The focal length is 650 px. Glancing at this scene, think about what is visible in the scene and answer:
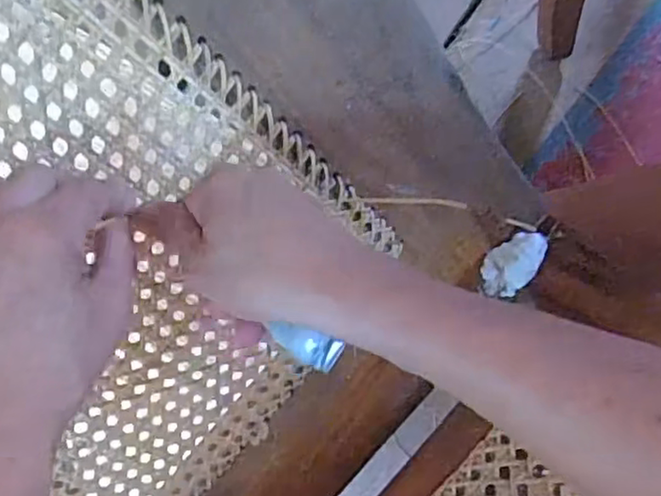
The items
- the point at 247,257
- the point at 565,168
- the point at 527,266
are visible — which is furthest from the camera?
the point at 565,168

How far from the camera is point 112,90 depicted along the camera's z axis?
322 mm

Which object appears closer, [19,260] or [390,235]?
[19,260]

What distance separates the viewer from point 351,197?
41.0 centimetres

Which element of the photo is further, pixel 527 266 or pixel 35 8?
pixel 527 266

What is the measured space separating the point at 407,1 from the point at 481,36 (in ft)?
1.643

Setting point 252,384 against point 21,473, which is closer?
point 21,473

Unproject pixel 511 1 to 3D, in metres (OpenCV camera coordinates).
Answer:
(0.232, -0.316, 0.832)

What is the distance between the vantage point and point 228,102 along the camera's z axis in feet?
1.149

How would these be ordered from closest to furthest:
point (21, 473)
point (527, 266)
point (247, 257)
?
point (21, 473), point (247, 257), point (527, 266)

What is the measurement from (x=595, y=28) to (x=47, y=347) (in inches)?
31.03

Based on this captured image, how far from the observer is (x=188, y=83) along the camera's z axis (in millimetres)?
337

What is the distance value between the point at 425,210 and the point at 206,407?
196mm

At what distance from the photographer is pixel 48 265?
260mm

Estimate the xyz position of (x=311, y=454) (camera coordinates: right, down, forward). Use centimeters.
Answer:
(-1.4, 15.5, 48.5)

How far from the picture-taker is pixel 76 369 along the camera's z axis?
0.875 feet

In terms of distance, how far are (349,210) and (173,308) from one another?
0.125 metres

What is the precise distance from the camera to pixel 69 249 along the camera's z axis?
26.7 cm

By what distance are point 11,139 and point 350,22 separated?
0.189 m

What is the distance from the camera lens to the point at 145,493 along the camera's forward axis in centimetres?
42.7

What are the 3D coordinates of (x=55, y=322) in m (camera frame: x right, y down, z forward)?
(-0.111, 0.030, 0.261)

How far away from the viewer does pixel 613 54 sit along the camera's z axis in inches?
32.14

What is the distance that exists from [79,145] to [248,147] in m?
0.090
